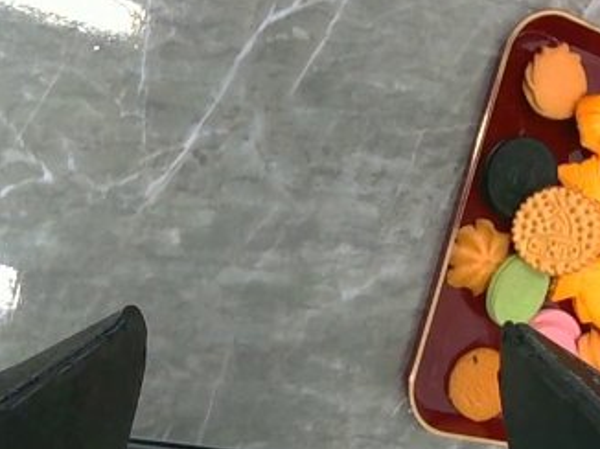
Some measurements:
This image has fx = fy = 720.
The image puts pixel column 273, row 80 at a depth of 363 mm.
Comparing pixel column 124, row 57 and pixel column 115, row 381, the more distant object is pixel column 124, row 57.
The distance from the camera to pixel column 43, row 367 is 111 mm.
The camera is separated from pixel column 208, row 210 by 362 mm.
